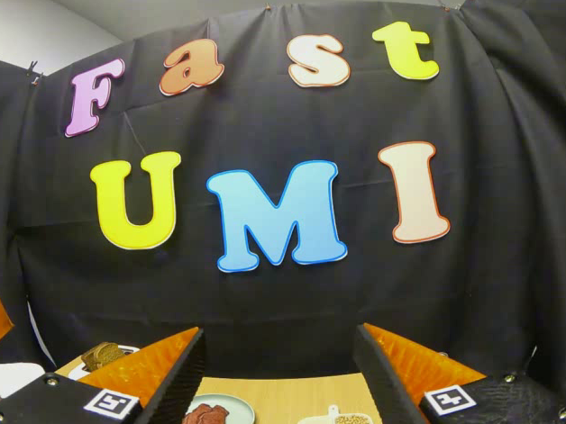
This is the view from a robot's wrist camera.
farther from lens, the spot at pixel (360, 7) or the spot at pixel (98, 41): The spot at pixel (98, 41).
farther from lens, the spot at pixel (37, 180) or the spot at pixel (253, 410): The spot at pixel (37, 180).
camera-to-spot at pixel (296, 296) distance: 76.2 centimeters.
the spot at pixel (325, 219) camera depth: 76.3 centimeters.
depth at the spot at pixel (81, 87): 75.9 centimeters.
